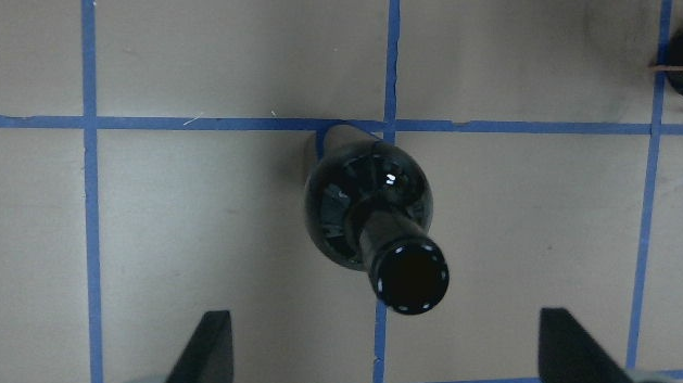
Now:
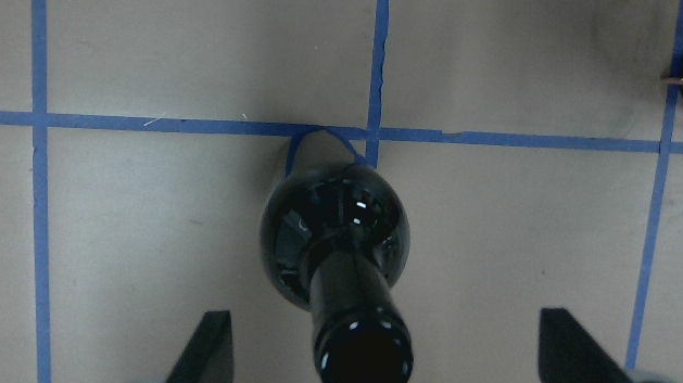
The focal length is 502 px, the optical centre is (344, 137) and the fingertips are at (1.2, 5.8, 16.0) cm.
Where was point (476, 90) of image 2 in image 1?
[481, 83]
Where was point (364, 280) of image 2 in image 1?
[402, 224]
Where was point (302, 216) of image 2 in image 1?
[341, 187]
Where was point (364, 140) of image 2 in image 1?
[382, 132]
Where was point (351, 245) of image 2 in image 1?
[387, 205]
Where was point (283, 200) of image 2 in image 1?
[323, 176]
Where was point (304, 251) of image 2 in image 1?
[346, 214]
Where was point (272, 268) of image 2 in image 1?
[317, 234]
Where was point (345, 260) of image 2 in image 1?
[384, 213]
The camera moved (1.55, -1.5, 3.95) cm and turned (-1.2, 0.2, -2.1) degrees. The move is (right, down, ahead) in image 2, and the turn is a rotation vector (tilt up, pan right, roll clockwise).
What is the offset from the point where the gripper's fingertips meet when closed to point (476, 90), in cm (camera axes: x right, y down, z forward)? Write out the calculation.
Match in image 1: (481, 83)
Lens distortion: small
Corrected for the turn = (481, 83) rotated by (1.2, -0.2, 2.1) degrees = (482, 77)
Disparity in y = 77 - 90 = -13 px
Pixels from centre = 77 - 137 = -60 px
Depth = (focal length * move down - pixels from centre * move ahead) / disparity = (502 * (-1.5) - (-60) * 3.95) / (-13) = (-753 - (-237)) / (-13) = -516 / (-13) = 39.7 cm
Right of the camera = (x - centre x) * depth / focal length = (476 - 344) * 39.7 / 502 = 10.4 cm
Down from the camera = (y - centre y) * depth / focal length = (90 - 137) * 39.7 / 502 = -3.7 cm
Offset = (right, down, depth) - fingertips = (10.4, -3.7, 39.7) - (1.2, 5.8, 16.0) = (9.2, -9.5, 23.7) cm
Between the fingers? no
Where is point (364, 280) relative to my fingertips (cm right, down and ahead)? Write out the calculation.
Match in image 1: (402, 224)
Lens distortion: small
Corrected for the turn = (402, 224) rotated by (1.2, -0.2, 2.1) degrees = (397, 215)
Disparity in y = 215 - 280 = -65 px
Pixels from centre = 215 - 137 = 78 px
Depth = (focal length * move down - pixels from centre * move ahead) / disparity = (502 * (-1.5) - 78 * 3.95) / (-65) = (-753 - 308.1) / (-65) = -1061.1 / (-65) = 16.3 cm
Right of the camera = (x - centre x) * depth / focal length = (364 - 344) * 16.3 / 502 = 0.6 cm
Down from the camera = (y - centre y) * depth / focal length = (280 - 137) * 16.3 / 502 = 4.6 cm
Offset = (right, down, depth) - fingertips = (0.6, 4.6, 16.3) - (1.2, 5.8, 16.0) = (-0.6, -1.2, 0.3) cm
Between the fingers? maybe
